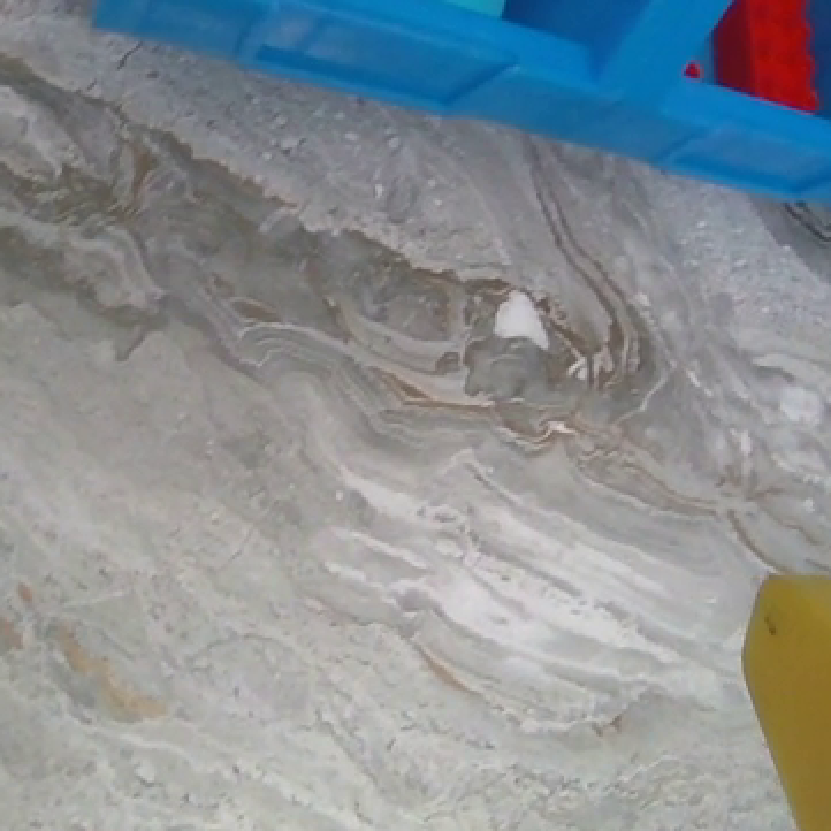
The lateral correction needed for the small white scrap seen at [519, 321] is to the right.
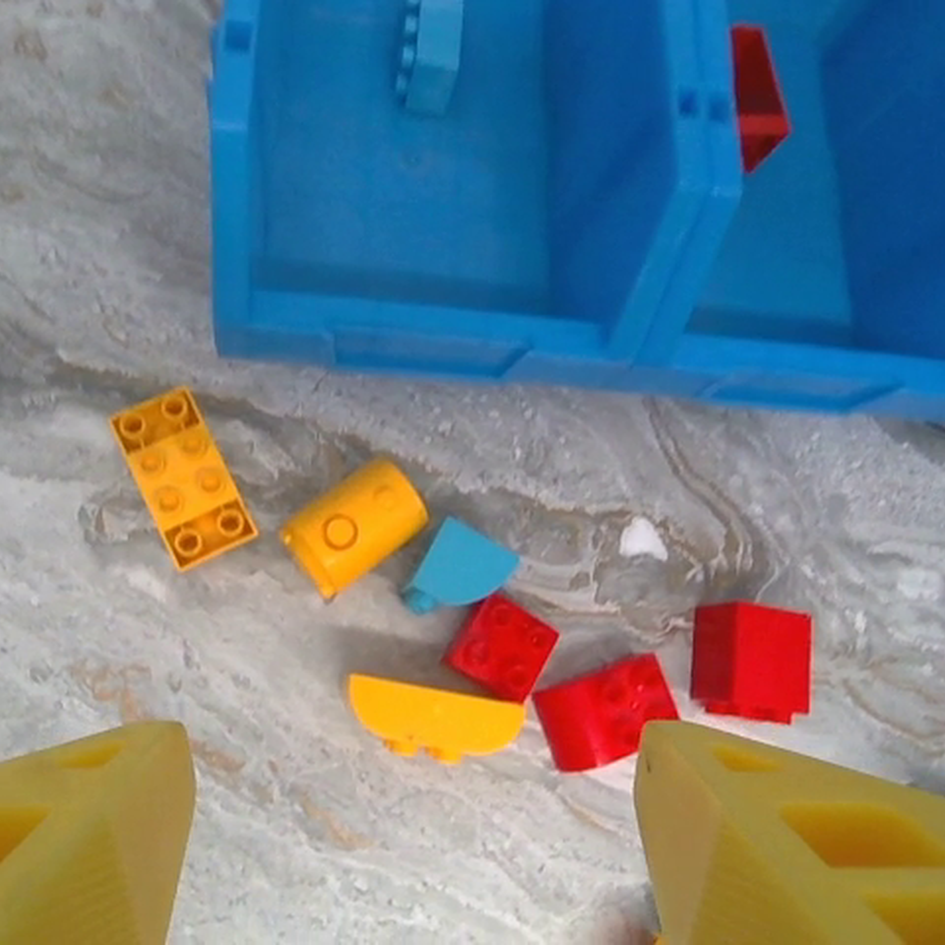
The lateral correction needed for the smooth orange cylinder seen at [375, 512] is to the left.
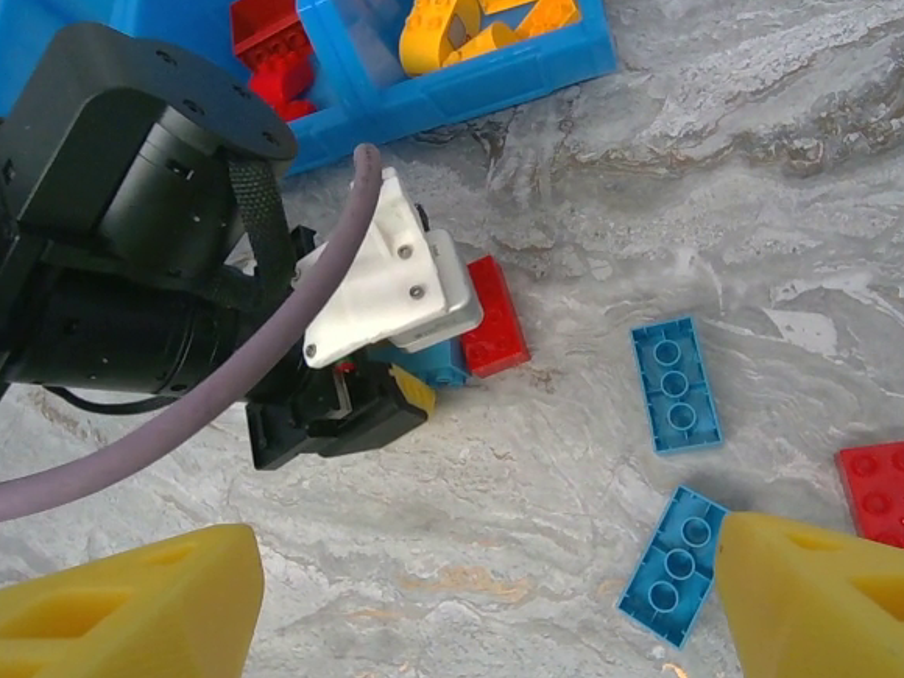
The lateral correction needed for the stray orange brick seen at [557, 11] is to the right.
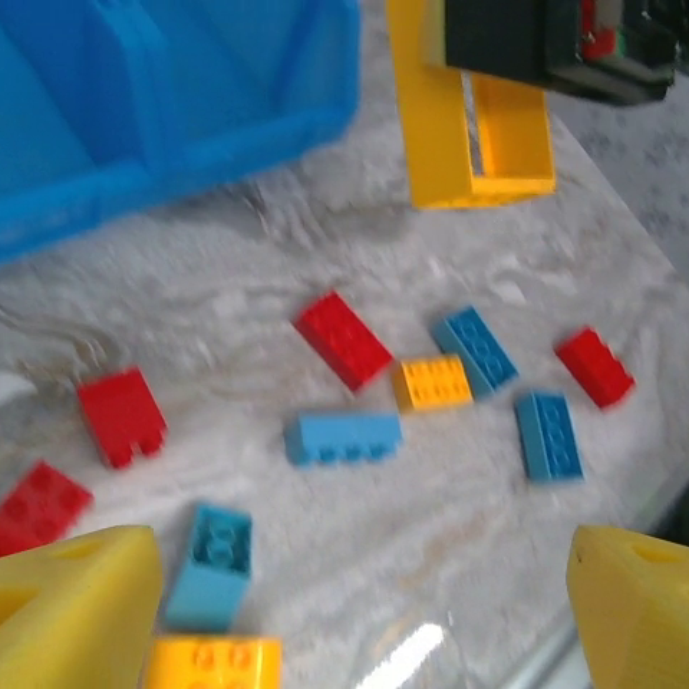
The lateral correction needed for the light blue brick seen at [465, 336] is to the right.
